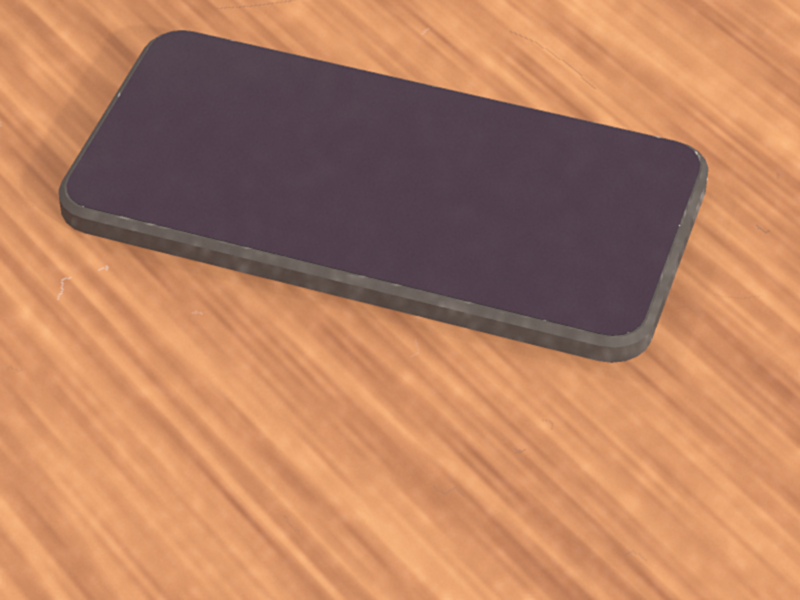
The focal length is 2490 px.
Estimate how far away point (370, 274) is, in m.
0.553
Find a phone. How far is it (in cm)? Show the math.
Pixel: (391, 193)
Edges: (101, 117), (680, 261)
Span in the image = sqrt((680 - 101)**2 + (261 - 117)**2) = 597 px
Real span ~ 14.1 cm
Depth = focal length * real span / span in the image = 2490 * 14.1 / 597 = 58.8 cm
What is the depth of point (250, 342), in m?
0.551
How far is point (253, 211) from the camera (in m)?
0.567
